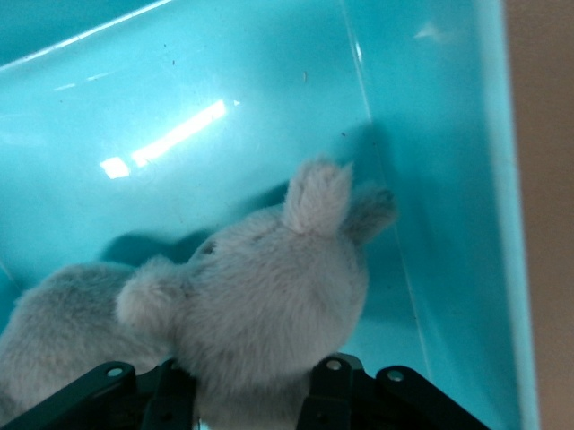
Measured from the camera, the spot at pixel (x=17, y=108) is 0.16 m away.
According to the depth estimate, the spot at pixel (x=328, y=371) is 0.11 m from the camera.
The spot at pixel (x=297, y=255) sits 0.12 m from the camera.
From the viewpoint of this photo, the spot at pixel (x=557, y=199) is 0.17 m away.
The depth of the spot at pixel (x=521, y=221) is 0.17 m.
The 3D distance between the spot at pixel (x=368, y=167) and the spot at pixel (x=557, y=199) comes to 0.10 m.
